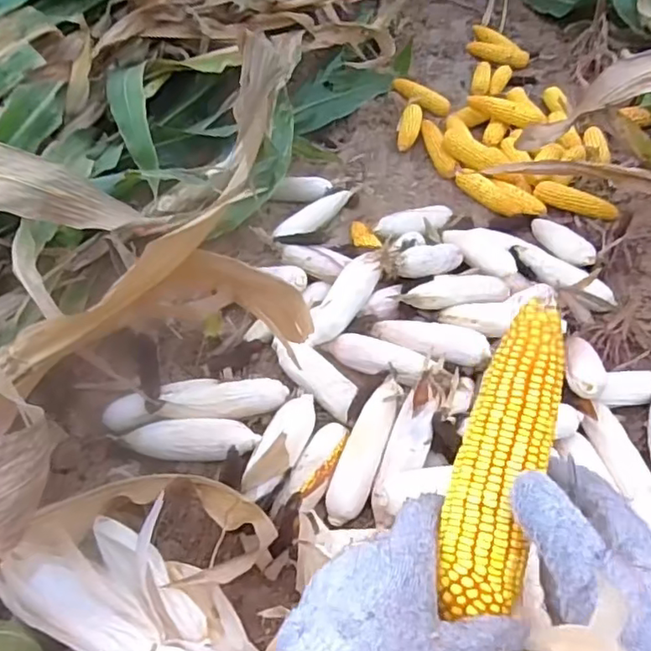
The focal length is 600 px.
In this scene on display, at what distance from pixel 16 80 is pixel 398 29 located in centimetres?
133.4

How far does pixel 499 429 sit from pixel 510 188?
1.163m

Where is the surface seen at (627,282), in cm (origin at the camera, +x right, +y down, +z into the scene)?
(60.9, -8.7, 120.2)

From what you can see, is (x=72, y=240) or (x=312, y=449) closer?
(x=312, y=449)

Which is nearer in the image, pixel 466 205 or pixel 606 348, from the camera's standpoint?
pixel 606 348

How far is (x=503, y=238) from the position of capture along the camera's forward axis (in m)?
1.213

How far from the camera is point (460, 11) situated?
6.915 feet

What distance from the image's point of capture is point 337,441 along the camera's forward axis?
887mm

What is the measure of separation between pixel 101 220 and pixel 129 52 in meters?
0.694

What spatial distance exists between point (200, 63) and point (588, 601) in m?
1.353

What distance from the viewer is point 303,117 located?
5.090 ft

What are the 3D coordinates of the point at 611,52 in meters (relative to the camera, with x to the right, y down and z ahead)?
(0.861, -0.823, 1.796)

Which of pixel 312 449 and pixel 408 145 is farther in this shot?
pixel 408 145

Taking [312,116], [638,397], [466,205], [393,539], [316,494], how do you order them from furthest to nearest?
[312,116] > [466,205] > [638,397] > [316,494] > [393,539]

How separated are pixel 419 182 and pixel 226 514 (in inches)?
38.96

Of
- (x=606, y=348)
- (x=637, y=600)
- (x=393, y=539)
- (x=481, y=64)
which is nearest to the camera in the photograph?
(x=637, y=600)

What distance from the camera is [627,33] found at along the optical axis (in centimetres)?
183.0

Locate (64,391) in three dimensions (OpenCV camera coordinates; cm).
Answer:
(-42.9, 10.8, 97.8)

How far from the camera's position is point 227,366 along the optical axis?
40.06 inches

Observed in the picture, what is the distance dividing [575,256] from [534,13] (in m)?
1.474

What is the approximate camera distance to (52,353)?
2.123 ft

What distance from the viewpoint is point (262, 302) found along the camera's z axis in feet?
2.383

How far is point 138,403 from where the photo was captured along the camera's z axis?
94.4cm
